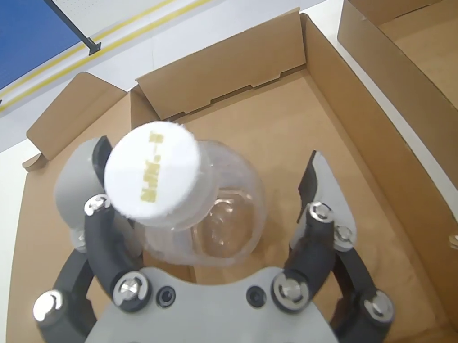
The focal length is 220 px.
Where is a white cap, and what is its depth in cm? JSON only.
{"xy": [158, 178], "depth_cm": 6.9}
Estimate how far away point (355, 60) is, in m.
0.256
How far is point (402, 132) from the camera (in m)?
0.208
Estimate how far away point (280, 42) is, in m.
0.244
